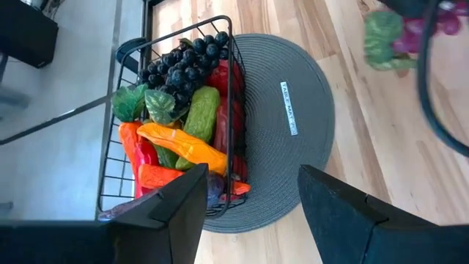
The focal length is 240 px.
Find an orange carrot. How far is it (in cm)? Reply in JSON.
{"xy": [157, 176], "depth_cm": 29.5}
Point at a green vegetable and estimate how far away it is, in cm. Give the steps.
Pixel: (127, 100)
Endpoints: (129, 86), (129, 121)
Span in the image = 121 - 86 = 35 px
Physical span ≈ 5.8 cm
Depth = focal length * physical span / span in the image = 240 * 5.8 / 35 = 39.8 cm
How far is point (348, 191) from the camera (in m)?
0.078
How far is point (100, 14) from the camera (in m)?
2.510
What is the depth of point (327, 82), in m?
0.372
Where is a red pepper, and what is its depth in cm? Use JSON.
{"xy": [145, 152], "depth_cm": 31.1}
